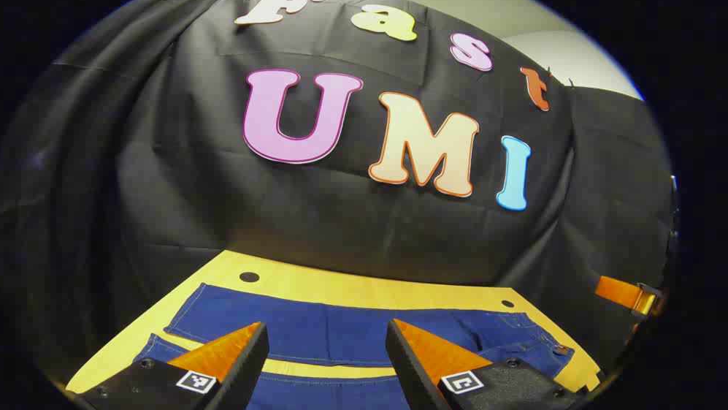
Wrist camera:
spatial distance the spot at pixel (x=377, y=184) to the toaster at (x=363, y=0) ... can't see any toaster
yellow table position in the image ... (x=339, y=281)
